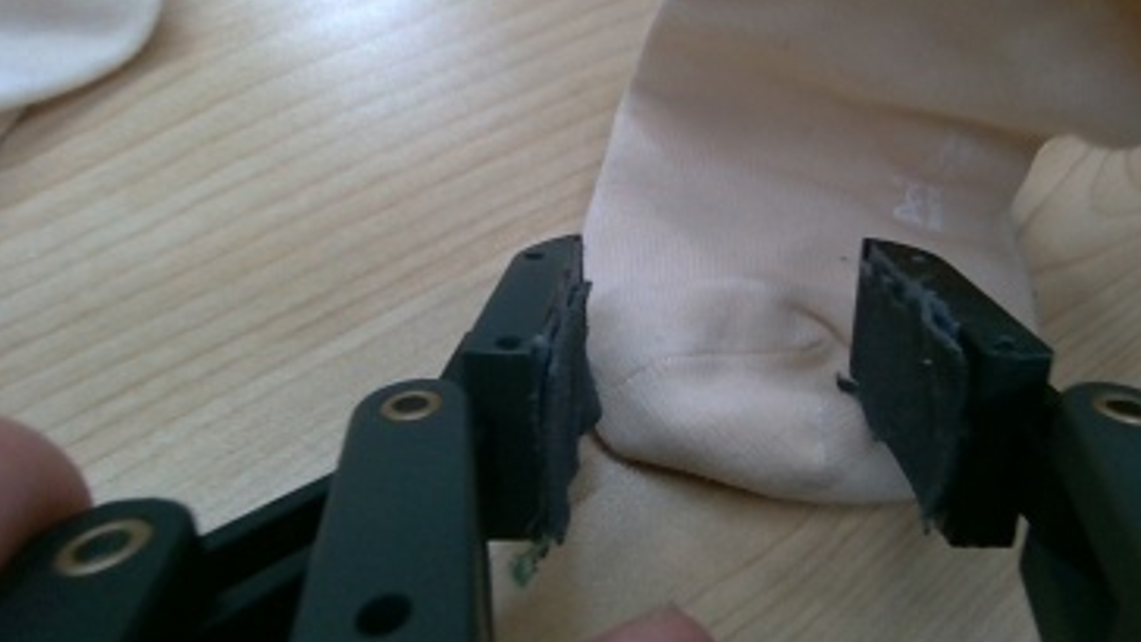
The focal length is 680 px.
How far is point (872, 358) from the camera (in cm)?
9.0
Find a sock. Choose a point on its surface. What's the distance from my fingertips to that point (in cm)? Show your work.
Where the fingertips would meet: at (717, 320), depth ≈ 11.2 cm
Sock: at (882, 42), depth ≈ 10.1 cm
Forward = object depth - fingertip depth = 10.1 - 11.2 = -1.1 cm
Right of the fingertips ≈ 2.4 cm
Down from the fingertips ≈ -4.2 cm
Distance = √(forward² + right² + down²) = √((-1.1)² + 2.4² + (-4.2)²) = 5.0 cm
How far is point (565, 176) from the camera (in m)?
0.134
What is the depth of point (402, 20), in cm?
15.3
